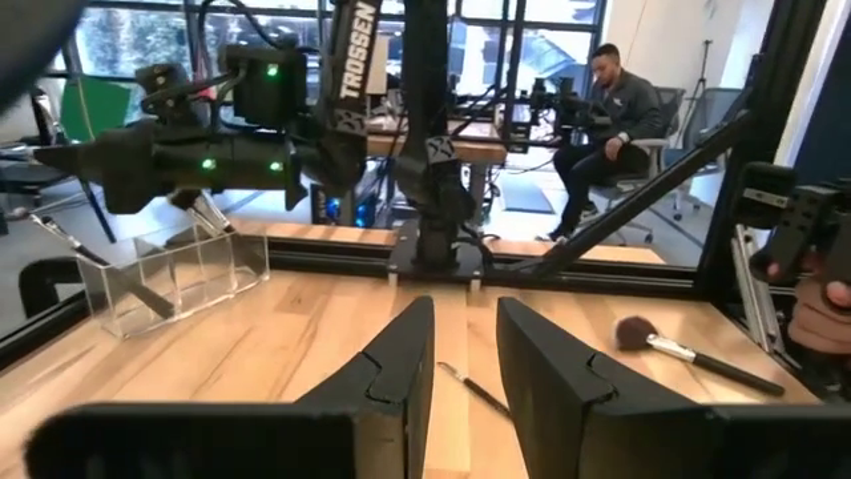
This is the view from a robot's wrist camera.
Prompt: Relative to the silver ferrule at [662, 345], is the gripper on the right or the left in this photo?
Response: left

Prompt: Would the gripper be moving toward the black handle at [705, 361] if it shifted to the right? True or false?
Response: true

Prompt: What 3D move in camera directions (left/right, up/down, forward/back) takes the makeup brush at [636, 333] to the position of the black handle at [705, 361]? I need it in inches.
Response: right by 2.1, down by 0.8, back by 1.3

